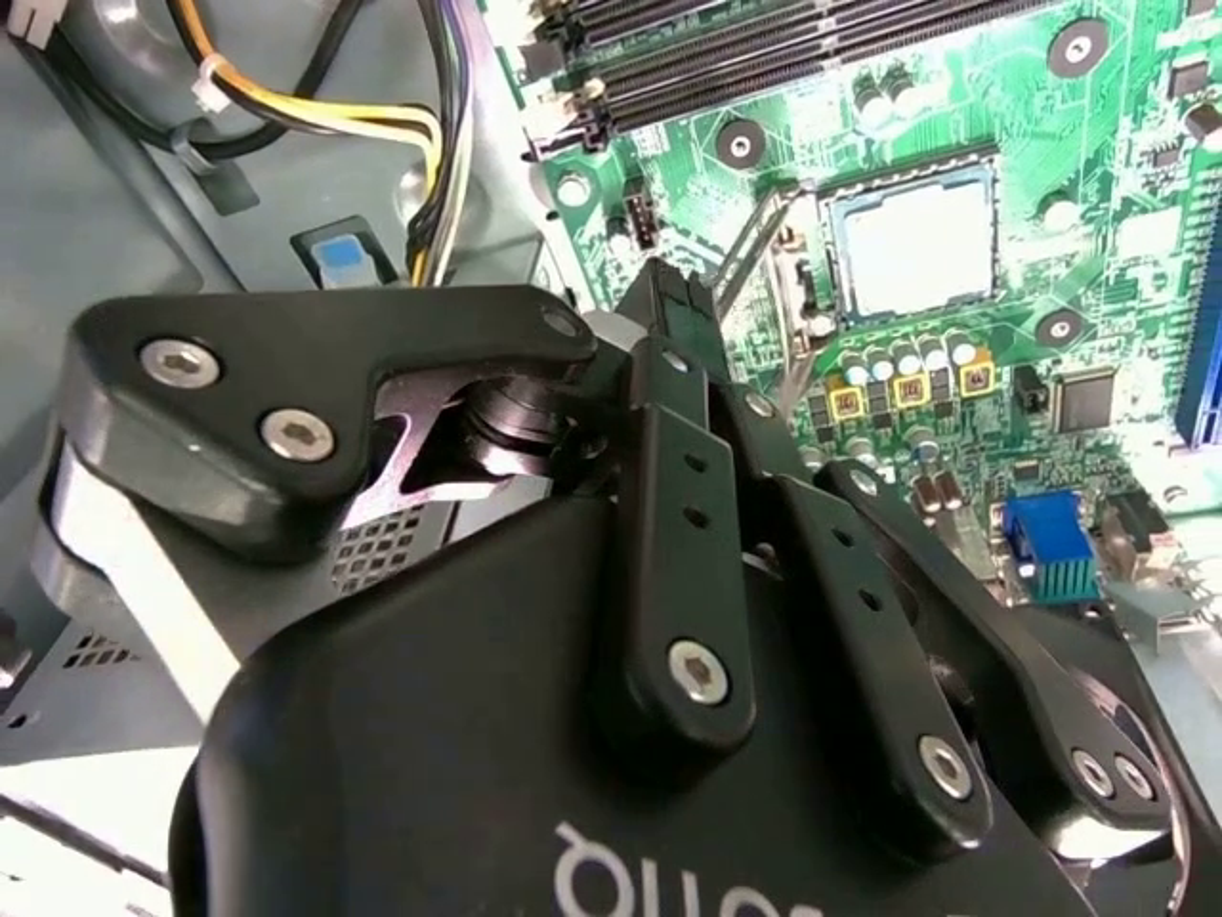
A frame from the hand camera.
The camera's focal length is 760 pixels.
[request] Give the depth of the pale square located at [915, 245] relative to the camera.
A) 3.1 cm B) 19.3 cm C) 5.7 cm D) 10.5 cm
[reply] B
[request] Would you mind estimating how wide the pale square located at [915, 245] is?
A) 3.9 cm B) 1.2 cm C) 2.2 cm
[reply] A
